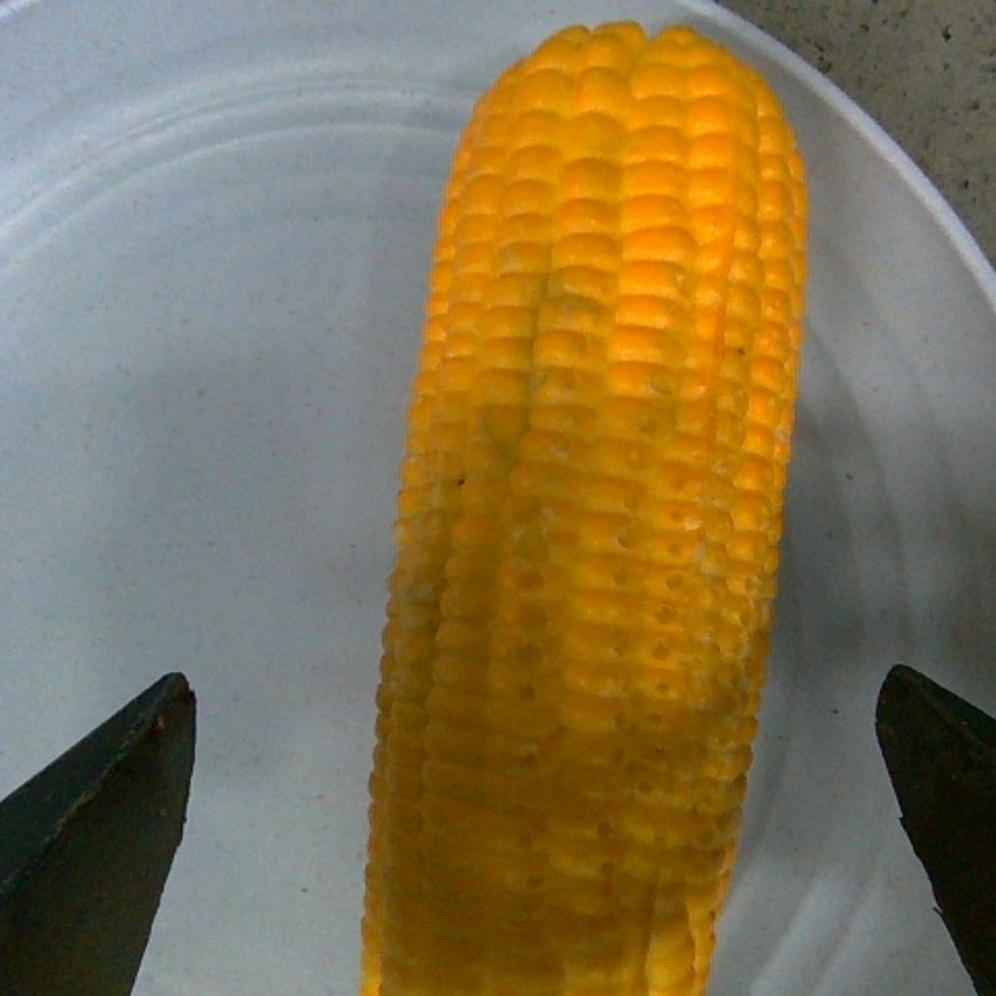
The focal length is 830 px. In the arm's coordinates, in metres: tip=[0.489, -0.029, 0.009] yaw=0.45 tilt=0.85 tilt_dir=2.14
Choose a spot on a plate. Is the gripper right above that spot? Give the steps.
Plate: at (117, 237)
Spot straight below the gripper: (530, 692)
Error right in the image ≈ -0.075 m
Error up in the image ≈ 0.084 m
Image right, in the arm's axes = (cos(yaw), sin(yaw)) = (cos(0.45), sin(0.45)) = (0.900, 0.435)
Image up, in the arm's axes = (-sin(yaw), cos(yaw)) = (-0.435, 0.900)
Move = error right × image right + error up × image up = -0.075 × (0.900, 0.435) + 0.084 × (-0.435, 0.900) = (-0.104, 0.043) m
New position = tip + move = (0.489, -0.029) + (-0.104, 0.043) = (0.385, 0.014) m
Distance to move = √((-0.104)² + 0.043²) = 0.113 m
Lined up (within 0.02 m)? 0.113 ≥ 0.02, so no
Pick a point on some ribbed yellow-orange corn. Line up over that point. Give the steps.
Ribbed yellow-orange corn: at (592, 519)
Spot straight below the gripper: (530, 692)
Error right in the image ≈ 0.008 m
Error up in the image ≈ 0.018 m
Image right, in the arm's axes = (cos(yaw), sin(yaw)) = (cos(0.45), sin(0.45)) = (0.900, 0.435)
Image up, in the arm's axes = (-sin(yaw), cos(yaw)) = (-0.435, 0.900)
Move = error right × image right + error up × image up = 0.008 × (0.900, 0.435) + 0.018 × (-0.435, 0.900) = (-0.001, 0.020) m
New position = tip + move = (0.489, -0.029) + (-0.001, 0.020) = (0.488, -0.009) m
Distance to move = √((-0.001)² + 0.020²) = 0.02002 m
Already lined up (within 0.02 m)? 0.02002 ≥ 0.02, so no
